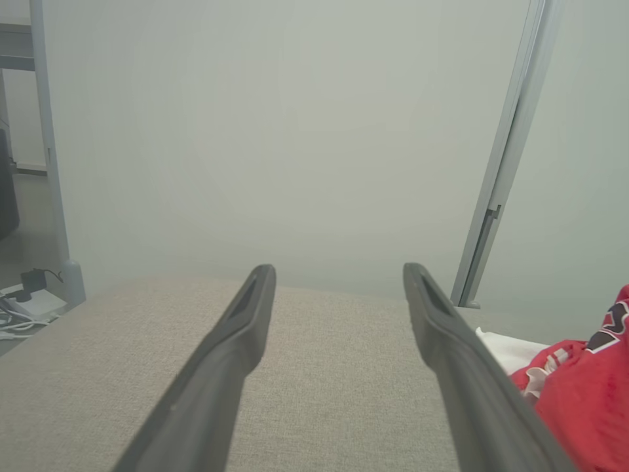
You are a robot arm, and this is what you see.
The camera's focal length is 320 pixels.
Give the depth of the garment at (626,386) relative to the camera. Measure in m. 0.225 meters
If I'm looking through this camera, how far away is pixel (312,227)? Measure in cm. 75.2 centimeters
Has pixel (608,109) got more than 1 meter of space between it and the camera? No
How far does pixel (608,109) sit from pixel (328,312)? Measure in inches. 29.5 inches
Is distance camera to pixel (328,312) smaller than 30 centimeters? No
